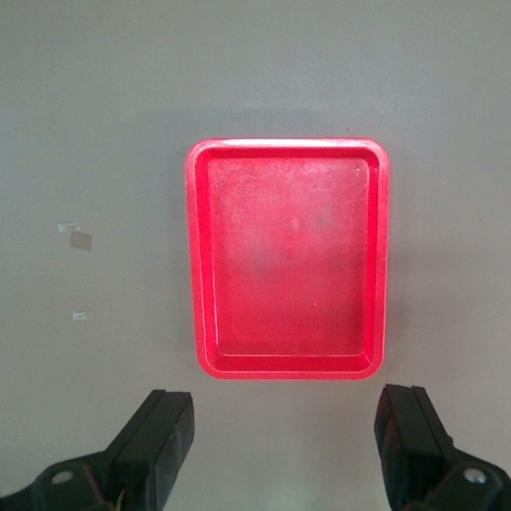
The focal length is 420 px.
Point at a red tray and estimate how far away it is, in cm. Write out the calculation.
Pixel: (289, 213)
Edge pixels: (287, 140), (287, 378)
Span in the image = 378 - 140 = 238 px
Actual span ≈ 33.0 cm
Depth = focal length · actual span / span in the image = 420 · 33.0 / 238 = 58.2 cm
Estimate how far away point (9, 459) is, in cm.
66.8
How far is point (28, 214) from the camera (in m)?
0.59
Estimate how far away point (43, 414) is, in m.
0.65
